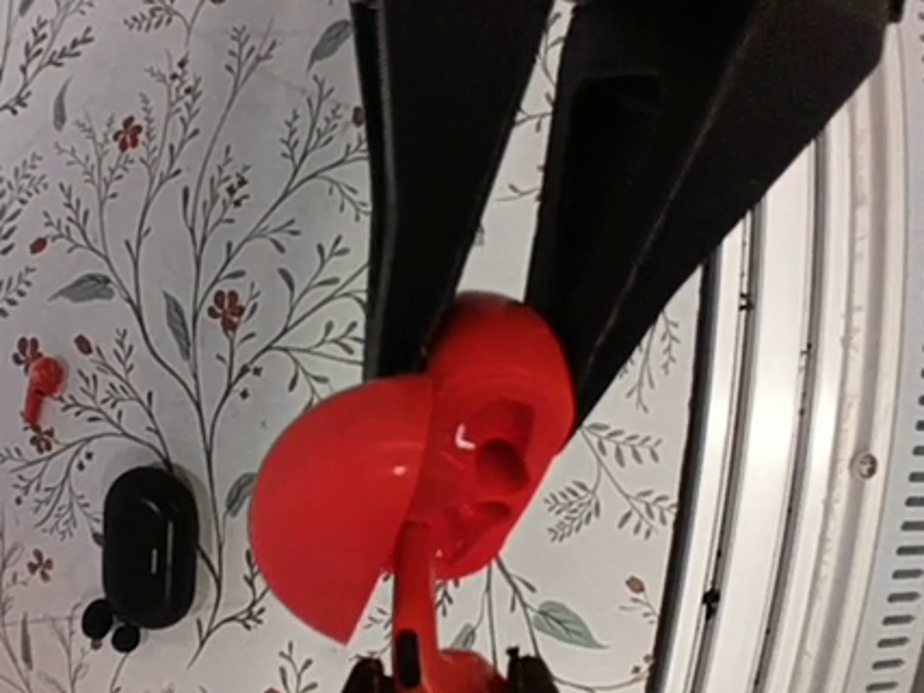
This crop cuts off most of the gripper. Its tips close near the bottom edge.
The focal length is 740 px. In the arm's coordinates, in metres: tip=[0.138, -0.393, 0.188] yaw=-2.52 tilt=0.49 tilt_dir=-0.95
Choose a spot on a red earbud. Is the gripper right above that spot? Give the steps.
Red earbud: at (453, 691)
Where the gripper would land: (451, 470)
Gap right in the image: about 0.000 m
Gap up in the image: about 0.006 m (measured in the arm's xy plane; from this camera angle, the point appears below the landing spot)
Image right, in the arm's axes = (cos(yaw), sin(yaw)) = (cos(-2.52), sin(-2.52)) = (-0.813, -0.582)
Image up, in the arm's axes = (-sin(yaw), cos(yaw)) = (0.582, -0.813)
Move = gap right * image right + gap up * image up = 0.000 * (-0.813, -0.582) + 0.006 * (0.582, -0.813) = (0.003, -0.005) m
New position = tip + move = (0.138, -0.393) + (0.003, -0.005) = (0.141, -0.398) m
Length of the move = sqrt(0.003^2 + (-0.005)^2) = 0.006 m
Lined up (within 0.02 m)? 0.006 < 0.02, so yes
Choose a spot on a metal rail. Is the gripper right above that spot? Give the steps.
Metal rail: at (799, 453)
Where the gripper would land: (451, 470)
Gap right in the image: about 0.143 m
Gap up in the image: about 0.001 m
Image right, in the arm's axes = (cos(yaw), sin(yaw)) = (cos(-2.52), sin(-2.52)) = (-0.813, -0.582)
Image up, in the arm's axes = (-sin(yaw), cos(yaw)) = (0.582, -0.813)
Move = gap right * image right + gap up * image up = 0.143 * (-0.813, -0.582) + 0.001 * (0.582, -0.813) = (-0.116, -0.084) m
New position = tip + move = (0.138, -0.393) + (-0.116, -0.084) = (0.022, -0.477) m
Length of the move = sqrt((-0.116)^2 + (-0.084)^2) = 0.143 m
Lined up (within 0.02 m)? 0.143 >= 0.02, so no
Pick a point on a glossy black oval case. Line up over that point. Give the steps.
Glossy black oval case: at (150, 546)
Where the gripper would land: (451, 470)
Gap right in the image: about -0.116 m
Gap up in the image: about -0.030 m
Image right, in the arm's axes = (cos(yaw), sin(yaw)) = (cos(-2.52), sin(-2.52)) = (-0.813, -0.582)
Image up, in the arm's axes = (-sin(yaw), cos(yaw)) = (0.582, -0.813)
Move = gap right * image right + gap up * image up = -0.116 * (-0.813, -0.582) + (-0.030) * (0.582, -0.813) = (0.077, 0.092) m
New position = tip + move = (0.138, -0.393) + (0.077, 0.092) = (0.215, -0.301) m
Length of the move = sqrt(0.077^2 + 0.092^2) = 0.120 m
Lined up to begin with (within 0.02 m)? 0.120 >= 0.02, so no
